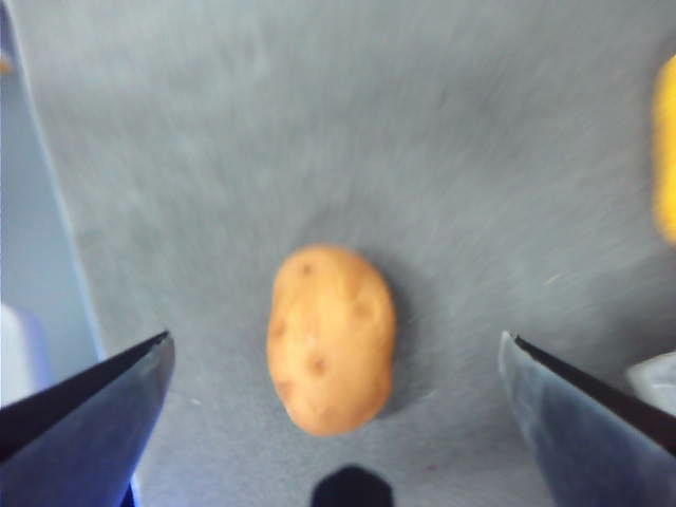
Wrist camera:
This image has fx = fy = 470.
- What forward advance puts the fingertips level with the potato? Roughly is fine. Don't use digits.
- Seven centimetres
